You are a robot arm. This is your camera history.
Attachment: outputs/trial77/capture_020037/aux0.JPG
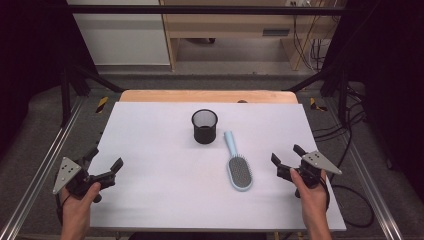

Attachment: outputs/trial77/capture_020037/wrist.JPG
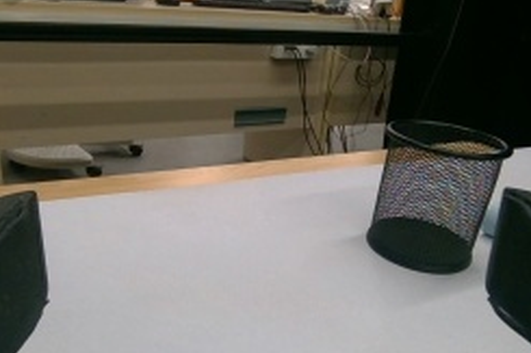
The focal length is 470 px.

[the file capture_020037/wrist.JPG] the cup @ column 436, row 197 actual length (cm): 12.5
